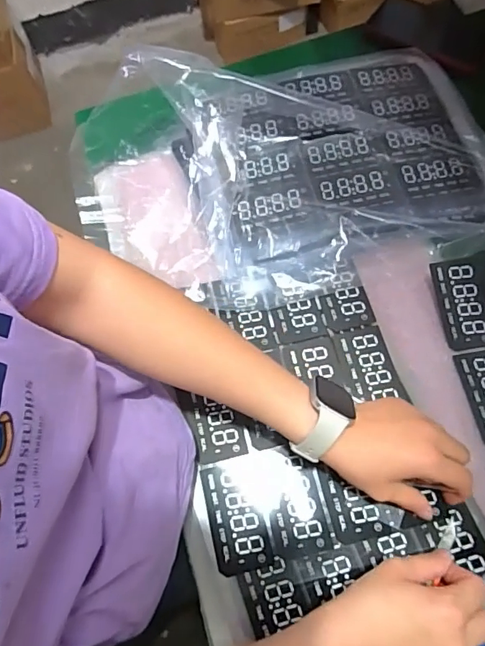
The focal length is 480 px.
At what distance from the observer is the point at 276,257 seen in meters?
0.505

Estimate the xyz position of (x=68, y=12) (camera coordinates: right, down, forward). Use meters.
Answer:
(-0.606, -1.086, 1.678)

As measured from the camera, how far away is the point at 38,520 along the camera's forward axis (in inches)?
9.15

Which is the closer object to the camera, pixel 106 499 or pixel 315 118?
pixel 106 499

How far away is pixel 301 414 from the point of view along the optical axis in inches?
14.68

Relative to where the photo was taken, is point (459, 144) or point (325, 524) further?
point (459, 144)

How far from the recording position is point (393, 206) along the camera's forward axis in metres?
0.517

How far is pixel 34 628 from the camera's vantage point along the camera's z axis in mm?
234

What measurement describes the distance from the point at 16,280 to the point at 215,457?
247 mm

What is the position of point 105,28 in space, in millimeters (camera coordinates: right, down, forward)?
(-500, -1076, 1753)

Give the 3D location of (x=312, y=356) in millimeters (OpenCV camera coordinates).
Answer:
(69, 33, 476)

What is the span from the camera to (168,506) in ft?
1.199

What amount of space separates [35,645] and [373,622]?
0.221 m

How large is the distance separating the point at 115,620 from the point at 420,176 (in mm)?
510

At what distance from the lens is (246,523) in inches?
16.67

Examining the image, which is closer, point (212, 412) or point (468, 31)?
point (212, 412)

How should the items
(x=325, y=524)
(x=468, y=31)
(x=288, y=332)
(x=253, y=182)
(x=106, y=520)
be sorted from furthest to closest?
(x=468, y=31), (x=253, y=182), (x=288, y=332), (x=325, y=524), (x=106, y=520)

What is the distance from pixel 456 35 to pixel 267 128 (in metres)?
0.292

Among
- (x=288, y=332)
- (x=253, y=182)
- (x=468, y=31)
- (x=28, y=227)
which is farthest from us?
(x=468, y=31)

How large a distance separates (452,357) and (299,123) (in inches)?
12.64

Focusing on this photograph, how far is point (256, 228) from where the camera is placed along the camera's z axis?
51.8 centimetres

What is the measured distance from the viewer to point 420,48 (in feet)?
2.067

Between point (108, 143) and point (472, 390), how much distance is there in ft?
1.620
